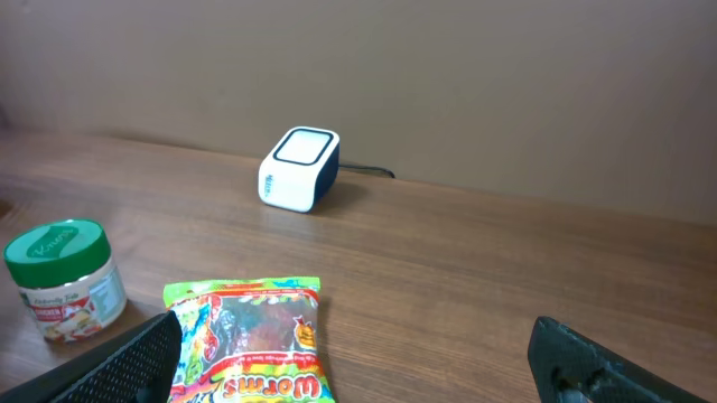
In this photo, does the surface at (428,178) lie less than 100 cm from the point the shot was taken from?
yes
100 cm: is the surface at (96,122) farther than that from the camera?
no
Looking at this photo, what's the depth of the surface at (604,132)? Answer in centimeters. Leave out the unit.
51.4
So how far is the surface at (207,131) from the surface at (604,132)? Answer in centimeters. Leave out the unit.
66.8
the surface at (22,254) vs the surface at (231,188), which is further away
surface at (231,188)
